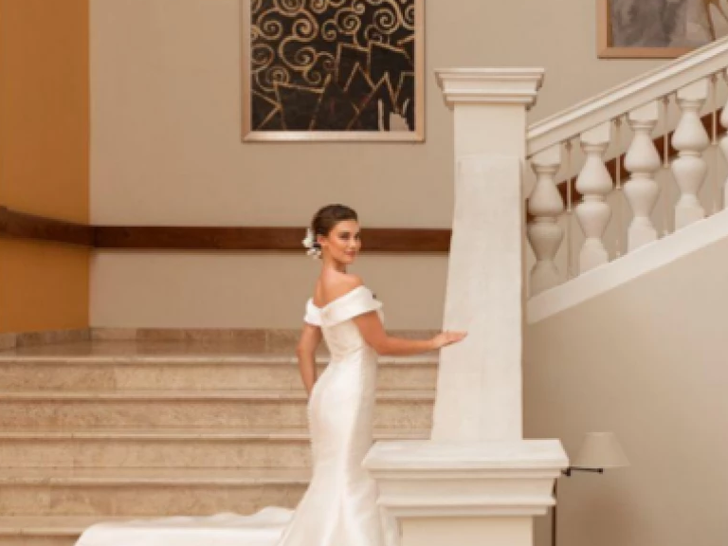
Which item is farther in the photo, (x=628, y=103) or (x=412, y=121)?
(x=412, y=121)

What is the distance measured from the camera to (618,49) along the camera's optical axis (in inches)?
367

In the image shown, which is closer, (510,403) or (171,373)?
(510,403)

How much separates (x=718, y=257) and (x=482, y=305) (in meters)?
2.26

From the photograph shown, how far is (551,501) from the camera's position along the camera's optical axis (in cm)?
300

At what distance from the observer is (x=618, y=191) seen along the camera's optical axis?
358 inches

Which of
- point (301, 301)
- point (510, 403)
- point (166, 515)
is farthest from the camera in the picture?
point (301, 301)

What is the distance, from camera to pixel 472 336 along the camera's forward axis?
4.87m

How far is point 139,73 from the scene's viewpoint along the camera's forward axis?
9.53 m

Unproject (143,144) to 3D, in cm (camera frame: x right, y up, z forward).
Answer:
(-133, 77, 952)

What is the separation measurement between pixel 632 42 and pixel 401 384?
3364 millimetres

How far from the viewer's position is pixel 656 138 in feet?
23.3

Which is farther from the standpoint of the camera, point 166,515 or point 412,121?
point 412,121

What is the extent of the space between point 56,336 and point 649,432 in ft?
11.3

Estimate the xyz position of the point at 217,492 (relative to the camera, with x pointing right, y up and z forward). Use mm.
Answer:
(-570, -854, 6070)

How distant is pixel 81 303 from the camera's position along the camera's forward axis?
9.32m

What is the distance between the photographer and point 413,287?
9.39 meters

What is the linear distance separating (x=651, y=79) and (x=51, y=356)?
3.00m

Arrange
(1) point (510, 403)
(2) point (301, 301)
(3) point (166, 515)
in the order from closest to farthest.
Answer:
1. (1) point (510, 403)
2. (3) point (166, 515)
3. (2) point (301, 301)

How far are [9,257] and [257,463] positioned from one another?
2267 millimetres

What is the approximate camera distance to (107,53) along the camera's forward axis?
9.54 m

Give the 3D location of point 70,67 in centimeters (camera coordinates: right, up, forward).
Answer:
(-170, 119, 915)

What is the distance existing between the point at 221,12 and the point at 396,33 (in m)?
1.07
